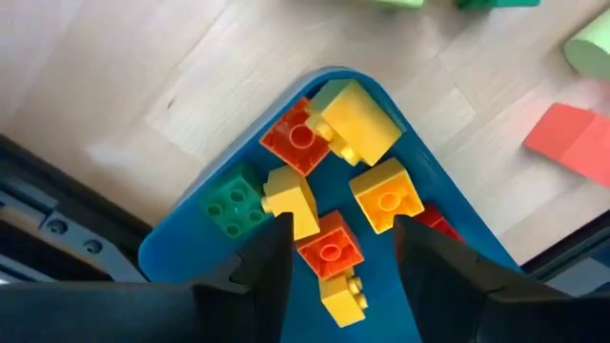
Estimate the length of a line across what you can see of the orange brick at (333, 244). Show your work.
Actual span ≈ 3.4 cm
Opposite edges: (307, 262), (351, 233)
Span in the image = √((351 − 307)² + (262 − 233)²) = 53 px
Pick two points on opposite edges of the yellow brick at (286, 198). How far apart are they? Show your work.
Actual span ≈ 4.1 cm
Opposite edges: (276, 168), (300, 238)
Span in the image = √((300 − 276)² + (238 − 168)²) = 74 px
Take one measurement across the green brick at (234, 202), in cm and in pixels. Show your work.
Actual span ≈ 3.4 cm
Opposite edges: (210, 218), (261, 186)
Span in the image = √((261 − 210)² + (218 − 186)²) = 60 px
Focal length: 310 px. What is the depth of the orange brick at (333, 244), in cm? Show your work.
Distance = focal length × actual span ÷ span in the image = 310 × 3.4 ÷ 53 = 19.9 cm
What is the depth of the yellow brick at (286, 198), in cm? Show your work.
Distance = focal length × actual span ÷ span in the image = 310 × 4.1 ÷ 74 = 17.2 cm
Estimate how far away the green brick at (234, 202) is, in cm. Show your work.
Distance = focal length × actual span ÷ span in the image = 310 × 3.4 ÷ 60 = 17.6 cm
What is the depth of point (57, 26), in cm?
14.5
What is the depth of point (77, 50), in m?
0.151
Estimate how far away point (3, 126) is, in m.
0.164
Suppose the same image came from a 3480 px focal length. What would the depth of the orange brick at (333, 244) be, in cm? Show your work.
Distance = focal length × actual span ÷ span in the image = 3480 × 3.4 ÷ 53 = 223.2 cm
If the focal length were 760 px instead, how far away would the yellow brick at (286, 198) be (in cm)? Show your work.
Distance = focal length × actual span ÷ span in the image = 760 × 4.1 ÷ 74 = 42.1 cm
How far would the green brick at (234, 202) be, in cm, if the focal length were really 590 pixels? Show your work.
Distance = focal length × actual span ÷ span in the image = 590 × 3.4 ÷ 60 = 33.4 cm
